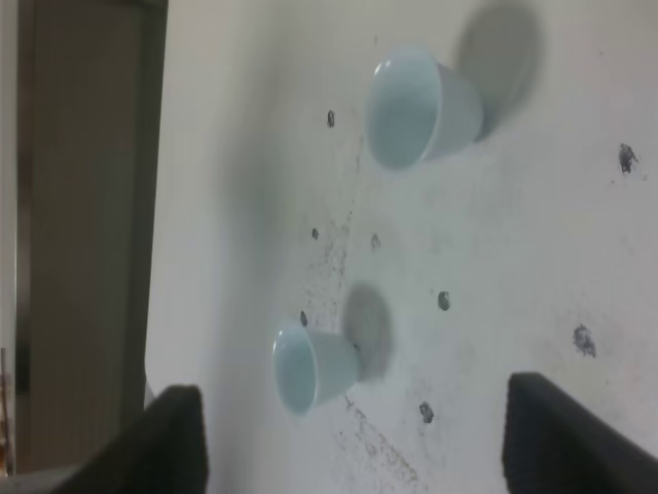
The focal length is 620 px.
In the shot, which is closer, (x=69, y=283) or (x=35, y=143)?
(x=35, y=143)

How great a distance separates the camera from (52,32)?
209.0 cm

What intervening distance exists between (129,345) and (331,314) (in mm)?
2383

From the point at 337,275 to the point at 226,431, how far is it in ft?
0.857

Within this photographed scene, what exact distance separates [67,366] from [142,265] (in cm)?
49.6

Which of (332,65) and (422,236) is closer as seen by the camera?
(422,236)

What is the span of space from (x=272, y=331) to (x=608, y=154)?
31.7cm

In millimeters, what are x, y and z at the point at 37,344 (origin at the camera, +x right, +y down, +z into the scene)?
(-1122, 366, 2419)

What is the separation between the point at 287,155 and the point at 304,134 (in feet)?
0.102

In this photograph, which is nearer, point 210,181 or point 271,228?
point 271,228

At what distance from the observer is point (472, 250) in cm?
29.8

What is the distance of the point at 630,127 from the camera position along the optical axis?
0.227m

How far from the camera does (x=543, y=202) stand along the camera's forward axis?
0.261 metres

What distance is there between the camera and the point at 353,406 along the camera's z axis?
39.4cm

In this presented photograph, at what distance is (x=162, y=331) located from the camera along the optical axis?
30.80 inches

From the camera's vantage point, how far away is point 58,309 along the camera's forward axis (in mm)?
2420

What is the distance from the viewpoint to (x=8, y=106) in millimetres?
2118

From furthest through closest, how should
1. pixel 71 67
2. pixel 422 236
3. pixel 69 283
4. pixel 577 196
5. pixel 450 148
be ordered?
pixel 69 283 → pixel 71 67 → pixel 422 236 → pixel 450 148 → pixel 577 196

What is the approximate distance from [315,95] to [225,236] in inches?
7.97

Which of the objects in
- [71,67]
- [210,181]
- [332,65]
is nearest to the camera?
[332,65]

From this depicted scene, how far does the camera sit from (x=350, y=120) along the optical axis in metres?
0.390

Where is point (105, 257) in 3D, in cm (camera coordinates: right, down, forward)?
(-87.8, 3.6, 245.1)

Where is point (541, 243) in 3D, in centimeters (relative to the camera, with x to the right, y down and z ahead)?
(8.8, -0.2, 26.3)
